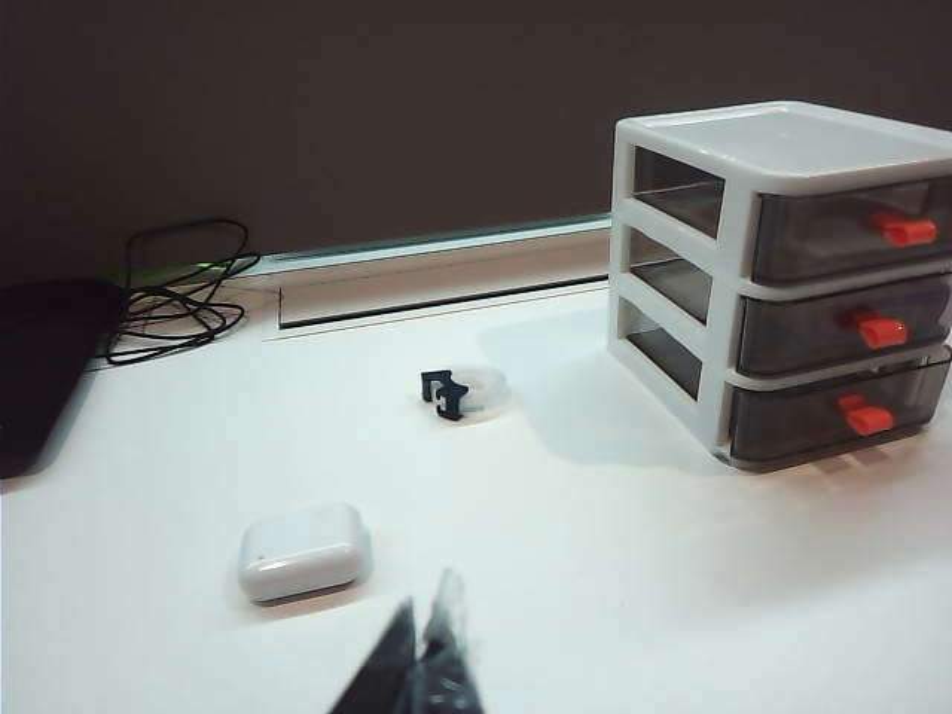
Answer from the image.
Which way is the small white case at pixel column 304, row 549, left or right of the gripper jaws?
Left.

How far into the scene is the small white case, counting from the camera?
30.4 cm.

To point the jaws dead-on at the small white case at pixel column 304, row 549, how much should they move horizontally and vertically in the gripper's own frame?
7.5 cm to the left and 14.3 cm down.

